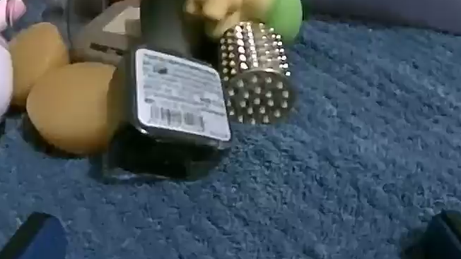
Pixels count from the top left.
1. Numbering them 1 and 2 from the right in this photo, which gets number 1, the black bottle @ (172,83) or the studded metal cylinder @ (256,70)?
The studded metal cylinder.
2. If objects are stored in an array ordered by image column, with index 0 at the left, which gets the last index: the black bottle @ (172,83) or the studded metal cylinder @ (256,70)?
The studded metal cylinder.
